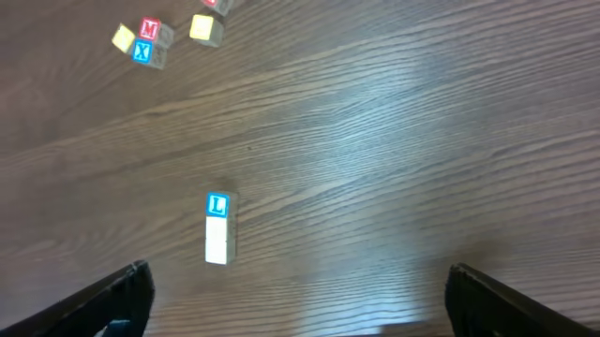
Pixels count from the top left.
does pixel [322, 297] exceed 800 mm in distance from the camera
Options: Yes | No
No
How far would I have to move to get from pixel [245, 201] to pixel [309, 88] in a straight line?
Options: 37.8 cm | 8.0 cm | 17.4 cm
17.4 cm
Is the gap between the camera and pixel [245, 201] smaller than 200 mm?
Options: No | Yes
No
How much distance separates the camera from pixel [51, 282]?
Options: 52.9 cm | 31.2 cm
52.9 cm
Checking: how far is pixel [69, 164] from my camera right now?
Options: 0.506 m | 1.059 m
0.506 m
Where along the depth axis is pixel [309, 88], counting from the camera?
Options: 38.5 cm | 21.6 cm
38.5 cm
